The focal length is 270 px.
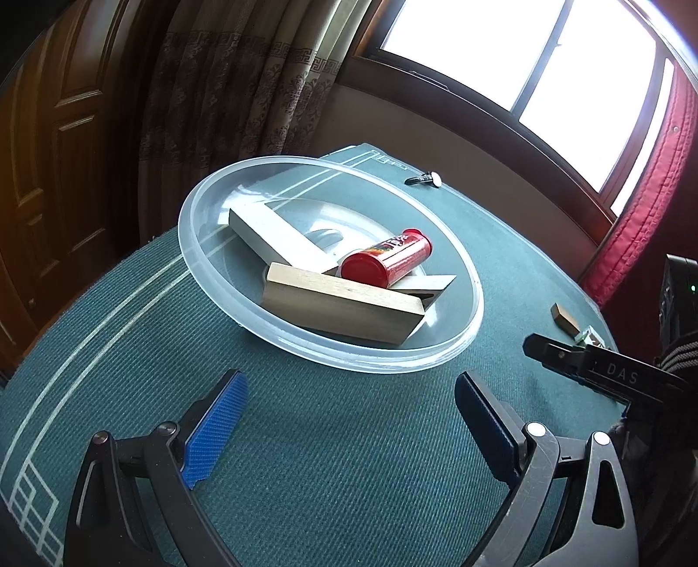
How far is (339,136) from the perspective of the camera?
73.5cm

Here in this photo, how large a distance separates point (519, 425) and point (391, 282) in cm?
10.8

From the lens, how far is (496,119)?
57.0 cm

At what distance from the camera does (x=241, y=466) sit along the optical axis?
0.290 ft

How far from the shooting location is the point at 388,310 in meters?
0.142

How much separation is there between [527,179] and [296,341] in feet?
2.836

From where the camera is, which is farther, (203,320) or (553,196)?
(553,196)

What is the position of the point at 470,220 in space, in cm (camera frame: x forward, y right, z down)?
(40.6, 20.4, -12.4)

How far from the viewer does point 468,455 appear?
12.5 centimetres

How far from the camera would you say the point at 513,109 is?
58.9 centimetres

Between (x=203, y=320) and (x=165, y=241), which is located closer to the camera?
(x=203, y=320)

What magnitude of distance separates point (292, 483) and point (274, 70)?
823 mm

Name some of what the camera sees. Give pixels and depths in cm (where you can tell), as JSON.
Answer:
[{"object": "wooden block", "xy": [345, 305], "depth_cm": 13.7}, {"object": "clear plastic bowl", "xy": [454, 345]}, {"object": "wristwatch", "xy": [425, 179], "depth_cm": 42.6}, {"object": "red can", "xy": [388, 257], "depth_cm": 16.4}, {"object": "red curtain", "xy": [646, 210]}]

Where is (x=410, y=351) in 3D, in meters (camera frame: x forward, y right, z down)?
(0.115, 0.027, 0.025)

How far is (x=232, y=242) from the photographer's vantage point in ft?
0.561

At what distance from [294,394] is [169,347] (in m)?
0.067

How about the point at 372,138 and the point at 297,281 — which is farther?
the point at 372,138

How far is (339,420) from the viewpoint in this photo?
0.120 metres
